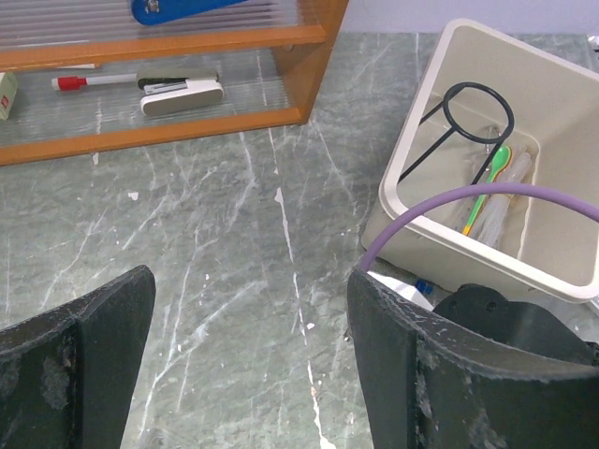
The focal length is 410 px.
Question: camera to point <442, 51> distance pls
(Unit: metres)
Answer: 0.457m

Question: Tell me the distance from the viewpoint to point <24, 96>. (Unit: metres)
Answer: 0.491m

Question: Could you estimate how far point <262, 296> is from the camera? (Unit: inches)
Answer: 18.0in

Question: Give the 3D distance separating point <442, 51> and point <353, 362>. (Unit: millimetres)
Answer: 356mm

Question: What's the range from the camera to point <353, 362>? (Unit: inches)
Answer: 17.7in

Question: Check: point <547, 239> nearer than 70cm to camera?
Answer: Yes

